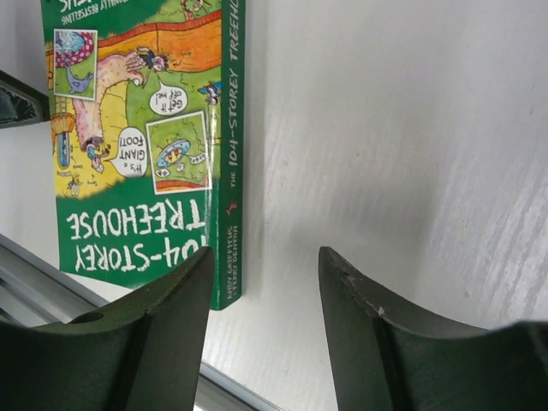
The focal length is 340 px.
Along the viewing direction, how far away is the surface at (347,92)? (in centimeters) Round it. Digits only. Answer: 15
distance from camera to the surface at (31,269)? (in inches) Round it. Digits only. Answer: 11
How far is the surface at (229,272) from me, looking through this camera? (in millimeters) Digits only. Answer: 178
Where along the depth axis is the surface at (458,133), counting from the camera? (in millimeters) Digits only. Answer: 137
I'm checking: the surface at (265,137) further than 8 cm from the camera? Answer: Yep
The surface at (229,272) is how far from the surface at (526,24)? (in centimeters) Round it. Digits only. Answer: 16
